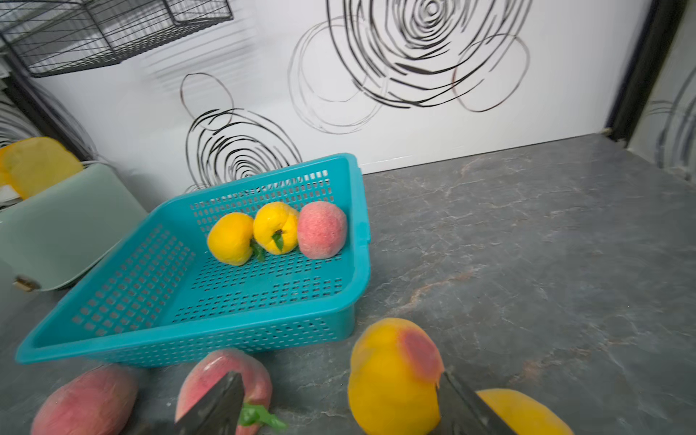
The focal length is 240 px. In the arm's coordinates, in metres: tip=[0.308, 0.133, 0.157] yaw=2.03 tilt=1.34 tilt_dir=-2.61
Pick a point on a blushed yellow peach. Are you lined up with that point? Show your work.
Blushed yellow peach: at (392, 376)
Where the gripper would land if lowered vertically: (388, 422)
Error right in the image ≈ 0.008 m
Error up in the image ≈ 0.021 m
Image right, in the arm's axes = (cos(yaw), sin(yaw)) = (cos(2.03), sin(2.03)) = (-0.443, 0.896)
Image up, in the arm's axes = (-sin(yaw), cos(yaw)) = (-0.896, -0.443)
Move = error right * image right + error up * image up = 0.008 * (-0.443, 0.896) + 0.021 * (-0.896, -0.443) = (-0.022, -0.002) m
New position = tip + move = (0.308, 0.133) + (-0.022, -0.002) = (0.286, 0.131) m
Distance to move = sqrt((-0.022)^2 + (-0.002)^2) = 0.022 m
Lined up (within 0.02 m)? 0.022 >= 0.02, so no
